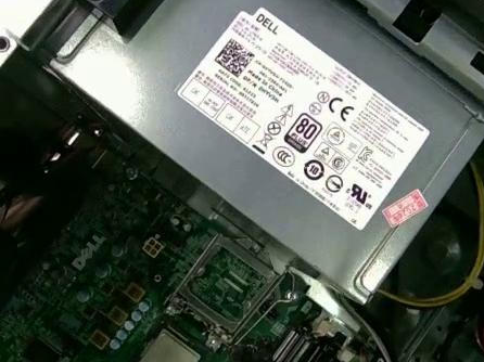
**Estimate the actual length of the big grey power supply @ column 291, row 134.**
I'd say 4.6 in.

